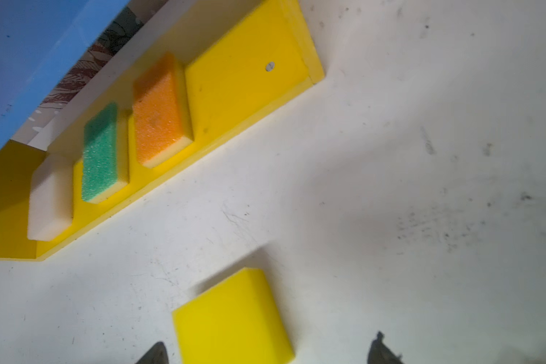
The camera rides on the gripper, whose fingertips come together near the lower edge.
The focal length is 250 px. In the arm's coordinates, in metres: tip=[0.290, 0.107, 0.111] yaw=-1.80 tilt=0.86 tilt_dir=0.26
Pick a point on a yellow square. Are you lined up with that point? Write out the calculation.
Yellow square: pixel (229, 335)
Spot straight below the gripper: (331, 320)
Gap right in the image ≈ -0.071 m
Gap up in the image ≈ -0.011 m
Image right, in the arm's axes = (cos(yaw), sin(yaw)) = (cos(-1.80), sin(-1.80)) = (-0.227, -0.974)
Image up, in the arm's axes = (-sin(yaw), cos(yaw)) = (0.974, -0.227)
Move = gap right * image right + gap up * image up = -0.071 * (-0.227, -0.974) + (-0.011) * (0.974, -0.227) = (0.005, 0.072) m
Target = tip + move = (0.290, 0.107) + (0.005, 0.072) = (0.295, 0.179) m
Distance to move = sqrt(0.005^2 + 0.072^2) = 0.072 m
Lined up (within 0.02 m)? 0.072 >= 0.02, so no
